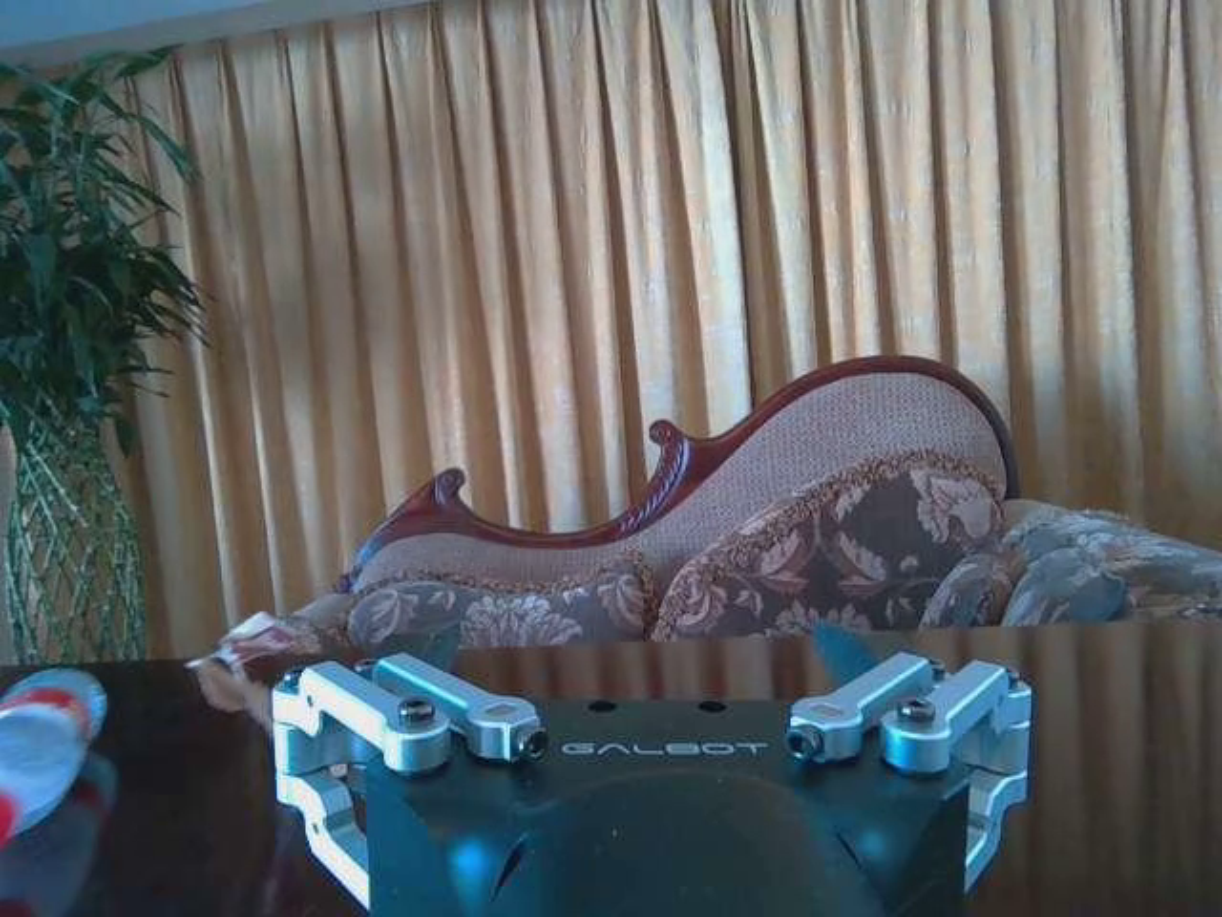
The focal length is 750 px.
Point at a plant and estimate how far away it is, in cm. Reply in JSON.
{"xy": [90, 287], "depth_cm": 182.3}
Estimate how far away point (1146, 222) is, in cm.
218.1
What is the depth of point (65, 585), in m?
1.93
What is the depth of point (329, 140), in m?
2.45
